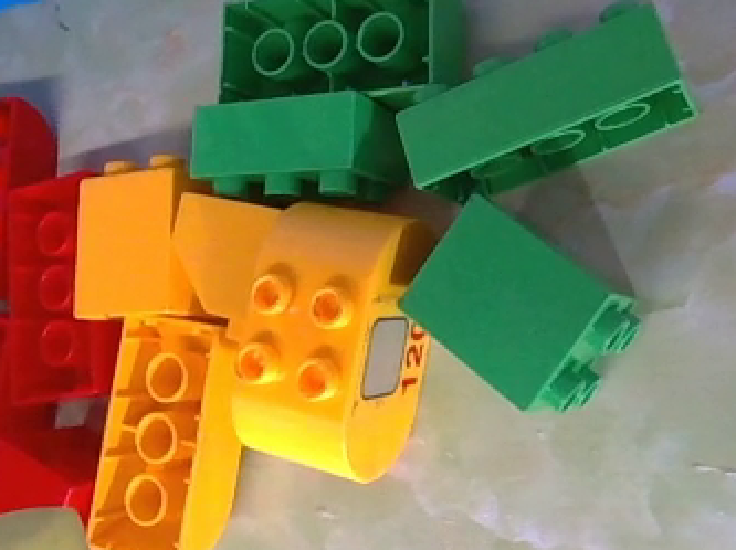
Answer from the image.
In which direction, leftward or rightward from the camera, would a sideways sweep of the green brick @ 328,142 bring it into contact with the green lego @ 509,303? Format: JSON -> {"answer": "rightward"}
Relative to the green lego @ 509,303, is steering to the right a move toward or away from it? Format: JSON -> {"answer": "toward"}
